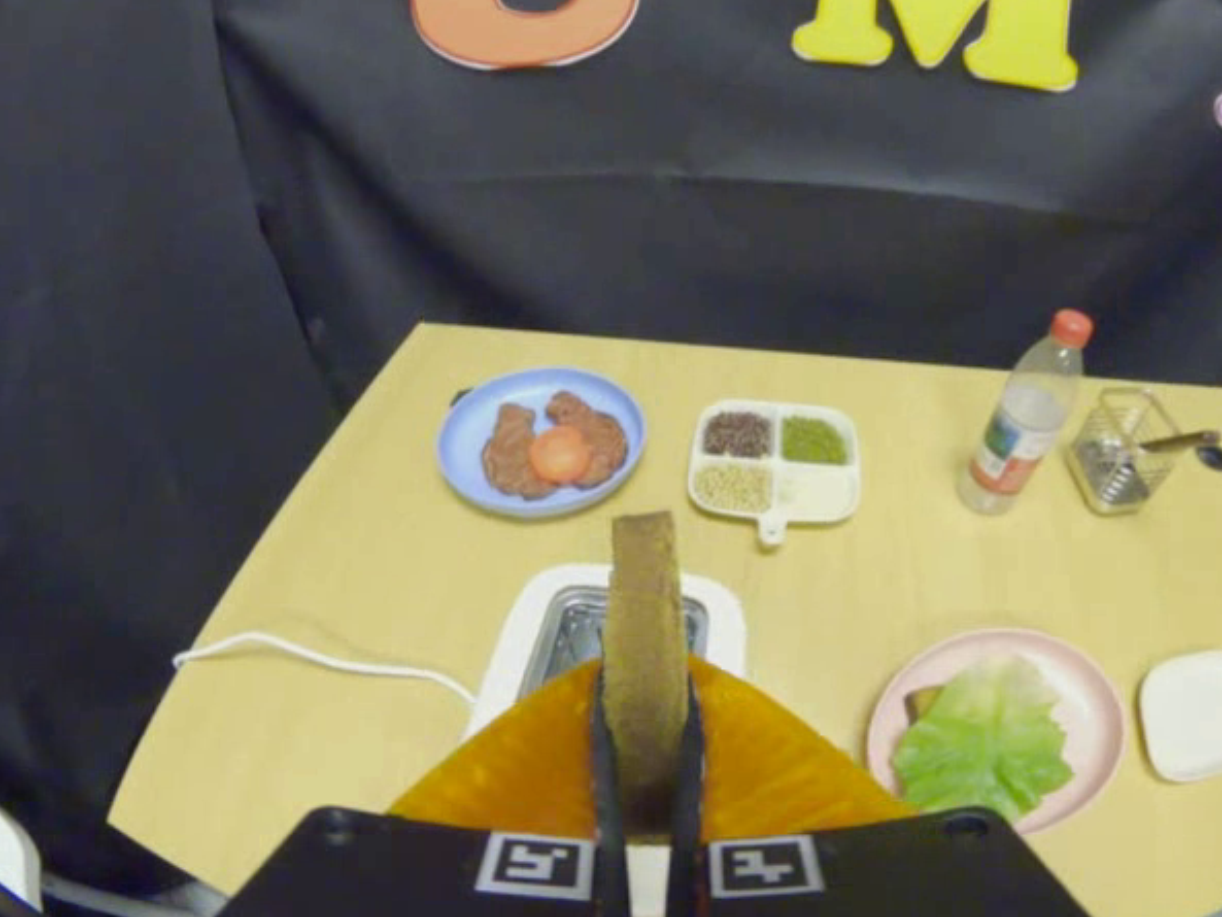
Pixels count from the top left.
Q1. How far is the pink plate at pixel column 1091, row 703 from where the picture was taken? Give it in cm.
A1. Approximately 36.9 cm.

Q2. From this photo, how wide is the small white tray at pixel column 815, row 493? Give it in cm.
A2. Approximately 16.4 cm.

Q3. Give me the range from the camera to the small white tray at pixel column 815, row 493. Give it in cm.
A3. Approximately 58.7 cm.

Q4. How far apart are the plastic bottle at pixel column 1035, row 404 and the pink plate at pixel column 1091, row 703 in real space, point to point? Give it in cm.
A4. Approximately 29.0 cm.

